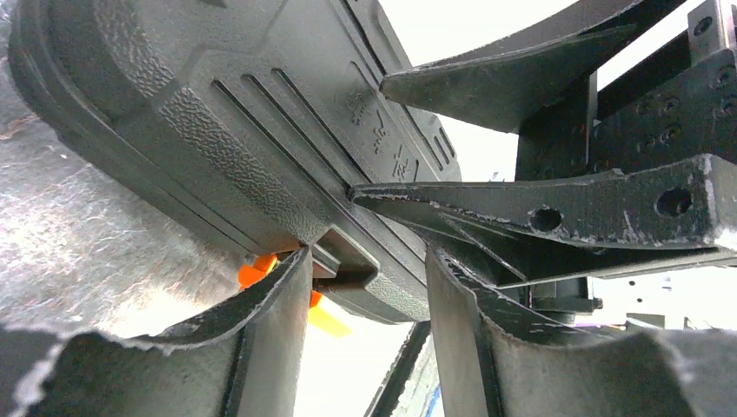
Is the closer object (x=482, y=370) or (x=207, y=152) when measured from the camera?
(x=482, y=370)

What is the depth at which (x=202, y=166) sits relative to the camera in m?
0.115

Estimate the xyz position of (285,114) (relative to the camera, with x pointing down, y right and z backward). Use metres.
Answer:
(-0.035, -0.032, -0.135)

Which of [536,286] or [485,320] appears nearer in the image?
[485,320]

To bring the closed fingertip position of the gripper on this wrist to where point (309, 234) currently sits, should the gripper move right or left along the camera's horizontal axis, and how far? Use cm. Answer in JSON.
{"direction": "left", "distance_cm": 2.4}

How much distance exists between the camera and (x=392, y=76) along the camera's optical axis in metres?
0.176

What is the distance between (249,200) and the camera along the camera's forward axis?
127 mm

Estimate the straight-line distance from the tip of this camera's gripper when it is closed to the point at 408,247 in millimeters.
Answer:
59

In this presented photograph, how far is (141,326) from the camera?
0.483 feet

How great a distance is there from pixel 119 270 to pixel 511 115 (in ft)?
0.600

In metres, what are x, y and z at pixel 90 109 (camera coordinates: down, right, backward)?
(-0.027, -0.077, -0.101)

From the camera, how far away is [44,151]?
0.407ft

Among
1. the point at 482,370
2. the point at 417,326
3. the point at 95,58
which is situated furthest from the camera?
the point at 417,326

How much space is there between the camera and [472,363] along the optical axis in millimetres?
80

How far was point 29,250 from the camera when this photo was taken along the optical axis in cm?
11.9

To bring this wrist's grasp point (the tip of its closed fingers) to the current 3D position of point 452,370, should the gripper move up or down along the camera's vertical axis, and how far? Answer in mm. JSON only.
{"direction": "down", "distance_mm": 24}

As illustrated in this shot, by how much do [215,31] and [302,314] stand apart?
9.0 centimetres

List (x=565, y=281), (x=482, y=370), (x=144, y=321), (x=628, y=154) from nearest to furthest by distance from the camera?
(x=482, y=370)
(x=628, y=154)
(x=144, y=321)
(x=565, y=281)

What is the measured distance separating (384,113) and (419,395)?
28.6 cm

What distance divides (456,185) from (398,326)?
0.226 m

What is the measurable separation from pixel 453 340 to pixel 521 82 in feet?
0.387

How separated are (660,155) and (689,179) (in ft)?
0.097

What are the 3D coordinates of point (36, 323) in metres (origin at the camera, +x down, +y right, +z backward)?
(0.036, -0.108, -0.120)

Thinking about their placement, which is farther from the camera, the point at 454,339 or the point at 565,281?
the point at 565,281

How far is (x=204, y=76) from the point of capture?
0.352 feet

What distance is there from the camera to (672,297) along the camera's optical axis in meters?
0.377

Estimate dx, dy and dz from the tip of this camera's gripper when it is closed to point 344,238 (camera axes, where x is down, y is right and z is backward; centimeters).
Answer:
(-0.6, -1.1, -1.3)
